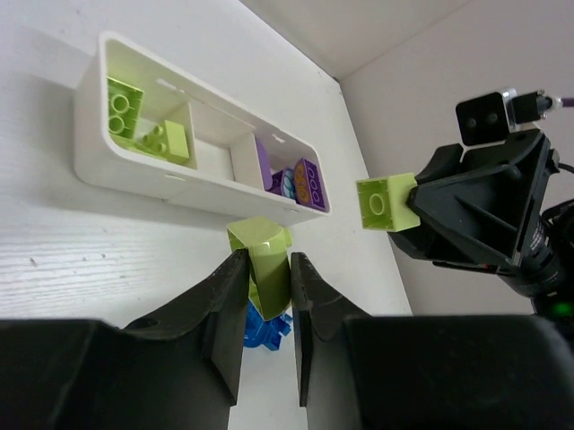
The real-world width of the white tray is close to 110 millimeters.
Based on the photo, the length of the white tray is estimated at 257 millimeters.
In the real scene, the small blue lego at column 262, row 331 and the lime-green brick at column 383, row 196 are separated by 195 millimeters, point to point.
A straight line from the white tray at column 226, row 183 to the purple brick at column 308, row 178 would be 161 millimeters long.
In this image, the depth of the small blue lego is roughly 329 millimeters.
